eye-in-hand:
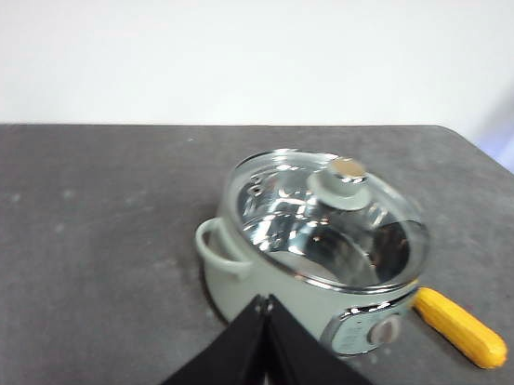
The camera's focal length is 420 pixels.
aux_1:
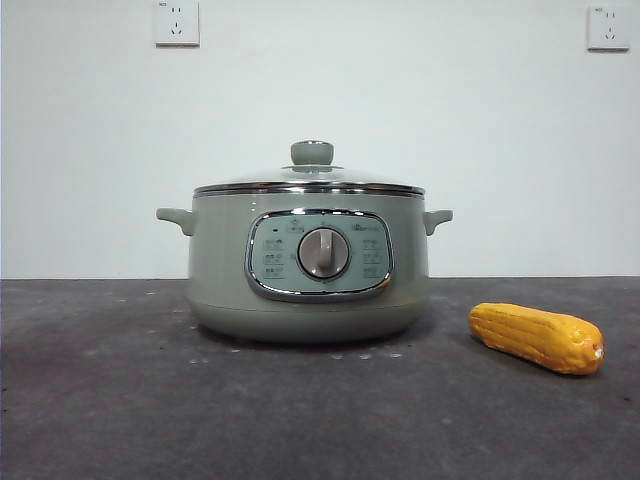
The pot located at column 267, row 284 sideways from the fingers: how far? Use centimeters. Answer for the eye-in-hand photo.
0.3 centimeters to the right.
